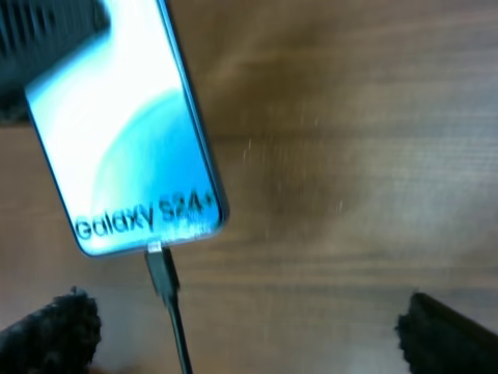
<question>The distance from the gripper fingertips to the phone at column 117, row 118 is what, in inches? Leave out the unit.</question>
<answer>3.6</answer>
